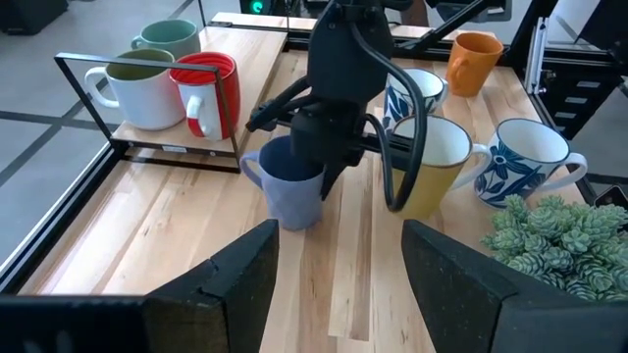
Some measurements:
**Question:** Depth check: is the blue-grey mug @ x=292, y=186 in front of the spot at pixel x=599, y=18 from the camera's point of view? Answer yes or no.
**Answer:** Yes.

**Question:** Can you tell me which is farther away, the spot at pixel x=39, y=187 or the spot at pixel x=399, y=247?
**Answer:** The spot at pixel x=39, y=187 is deeper.

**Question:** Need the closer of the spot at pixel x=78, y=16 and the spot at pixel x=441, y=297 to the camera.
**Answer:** The spot at pixel x=441, y=297 is in front.

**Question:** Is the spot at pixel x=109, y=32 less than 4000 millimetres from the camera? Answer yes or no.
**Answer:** Yes.

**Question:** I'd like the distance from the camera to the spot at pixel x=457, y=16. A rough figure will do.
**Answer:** I'd say 664 millimetres.

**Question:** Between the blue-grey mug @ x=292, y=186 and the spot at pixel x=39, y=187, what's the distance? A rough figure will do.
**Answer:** Close to 1779 millimetres.

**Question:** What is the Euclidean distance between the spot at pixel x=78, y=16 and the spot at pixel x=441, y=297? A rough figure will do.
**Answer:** ~3886 millimetres

